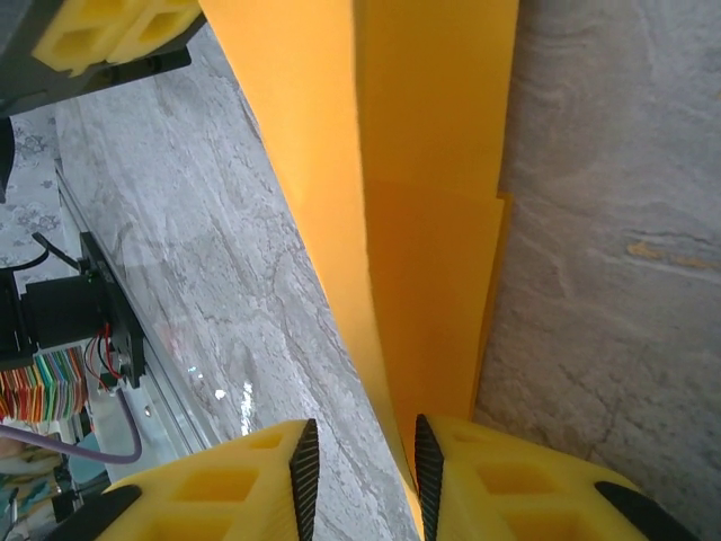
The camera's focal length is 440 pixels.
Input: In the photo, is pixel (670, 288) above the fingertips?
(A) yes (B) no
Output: A
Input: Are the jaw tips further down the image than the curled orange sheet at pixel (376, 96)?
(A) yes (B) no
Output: A
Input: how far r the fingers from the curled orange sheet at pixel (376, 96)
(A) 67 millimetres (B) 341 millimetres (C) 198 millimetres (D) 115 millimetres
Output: A
